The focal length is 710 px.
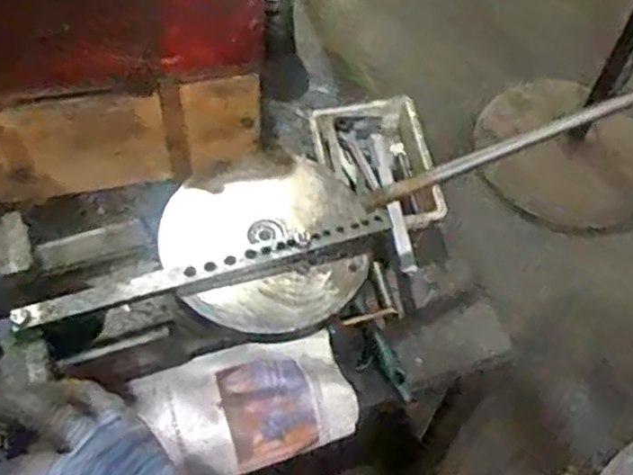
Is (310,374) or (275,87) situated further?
(275,87)

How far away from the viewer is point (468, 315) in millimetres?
766

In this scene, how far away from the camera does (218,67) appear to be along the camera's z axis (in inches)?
27.85

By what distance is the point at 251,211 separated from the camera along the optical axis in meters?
0.660

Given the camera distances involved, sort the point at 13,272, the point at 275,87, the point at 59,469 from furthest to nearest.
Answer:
the point at 275,87, the point at 13,272, the point at 59,469

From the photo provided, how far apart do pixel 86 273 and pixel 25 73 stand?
199 millimetres

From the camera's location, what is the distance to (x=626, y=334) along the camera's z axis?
5.645 feet

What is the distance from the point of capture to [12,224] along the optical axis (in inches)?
25.47

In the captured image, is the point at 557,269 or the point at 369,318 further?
the point at 557,269

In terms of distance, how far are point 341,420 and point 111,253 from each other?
27.5cm

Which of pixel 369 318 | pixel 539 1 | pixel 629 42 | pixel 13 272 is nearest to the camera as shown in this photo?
pixel 13 272

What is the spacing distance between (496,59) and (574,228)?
3.463 feet

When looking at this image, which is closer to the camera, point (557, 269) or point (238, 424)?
point (238, 424)

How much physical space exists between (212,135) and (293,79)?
207 mm

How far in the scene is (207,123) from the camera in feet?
2.526

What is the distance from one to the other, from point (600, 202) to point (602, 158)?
103 millimetres

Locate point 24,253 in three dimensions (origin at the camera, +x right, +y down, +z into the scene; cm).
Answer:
(-27.1, 1.5, 65.1)

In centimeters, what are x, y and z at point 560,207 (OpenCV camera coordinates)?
(57.9, -7.1, 172.8)

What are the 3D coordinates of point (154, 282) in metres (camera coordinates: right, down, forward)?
(-0.138, 0.039, 0.602)

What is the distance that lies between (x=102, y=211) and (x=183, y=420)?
291 millimetres

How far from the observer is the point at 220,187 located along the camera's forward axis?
667 millimetres

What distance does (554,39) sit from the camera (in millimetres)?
2517

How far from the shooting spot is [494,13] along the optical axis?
2585mm
